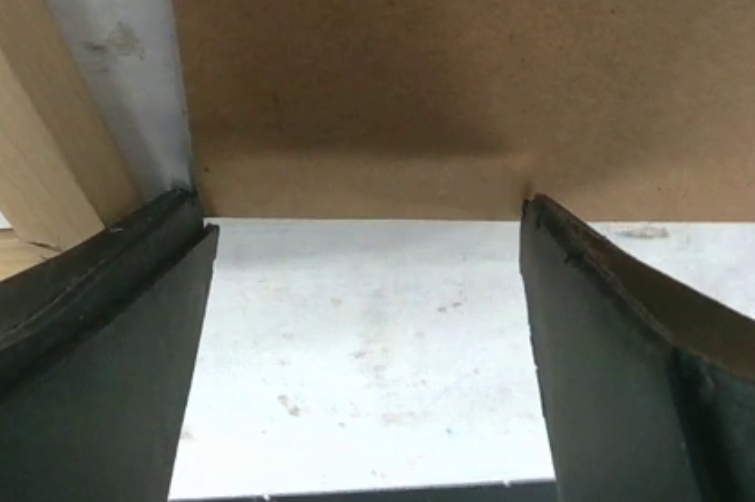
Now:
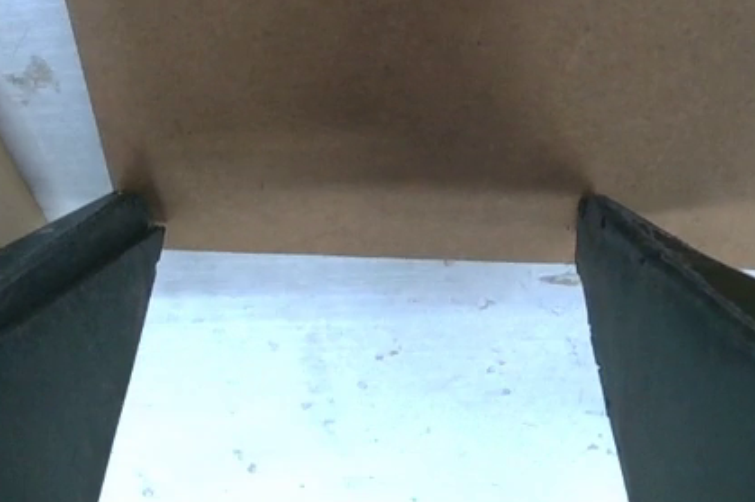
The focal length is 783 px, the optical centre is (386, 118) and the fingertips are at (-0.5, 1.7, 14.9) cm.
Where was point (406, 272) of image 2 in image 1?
[473, 229]
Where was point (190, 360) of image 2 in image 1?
[251, 316]
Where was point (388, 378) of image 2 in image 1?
[446, 328]
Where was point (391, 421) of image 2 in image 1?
[443, 366]
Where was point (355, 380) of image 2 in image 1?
[414, 330]
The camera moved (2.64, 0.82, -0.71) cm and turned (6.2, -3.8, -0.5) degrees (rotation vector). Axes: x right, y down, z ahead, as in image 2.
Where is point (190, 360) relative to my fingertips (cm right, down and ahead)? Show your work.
In image 1: (251, 316)
Lens distortion: small
Without the rotation = (251, 316) rotated by (-6.2, 3.8, 0.5) degrees = (298, 406)
Disparity in x = 298 - 190 = 108 px
Pixels from centre = 298 - 386 = -88 px
Depth = (focal length · move right - pixels from centre · move ahead) / disparity = (783 · 2.64 - (-88) · (-0.71)) / 108 = (2067.12 - 62.48) / 108 = 2004.64 / 108 = 18.6 cm
Right of the camera = (x - centre x) · depth / focal length = (190 - 386) · 18.6 / 783 = -4.7 cm
Down from the camera = (y - centre y) · depth / focal length = (360 - 118) · 18.6 / 783 = 5.7 cm
Offset = (right, down, depth) - fingertips = (-4.7, 5.7, 18.6) - (-0.5, 1.7, 14.9) = (-4.2, 4.0, 3.7) cm
Would the fingertips close on that exact spot? no
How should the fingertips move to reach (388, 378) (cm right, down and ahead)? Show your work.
In image 1: (446, 328)
Lens distortion: small
Without the rotation = (446, 328) rotated by (-6.2, 3.8, 0.5) degrees = (499, 425)
Disparity in x = 499 - 388 = 111 px
Pixels from centre = 499 - 386 = 113 px
Depth = (focal length · move right - pixels from centre · move ahead) / disparity = (783 · 2.64 - 113 · (-0.71)) / 111 = (2067.12 - (-80.23)) / 111 = 2147.35 / 111 = 19.3 cm
Right of the camera = (x - centre x) · depth / focal length = (388 - 386) · 19.3 / 783 = 0.0 cm
Down from the camera = (y - centre y) · depth / focal length = (378 - 118) · 19.3 / 783 = 6.4 cm
Offset = (right, down, depth) - fingertips = (0.0, 6.4, 19.3) - (-0.5, 1.7, 14.9) = (0.5, 4.7, 4.4) cm
Would the fingertips close on that exact spot? no
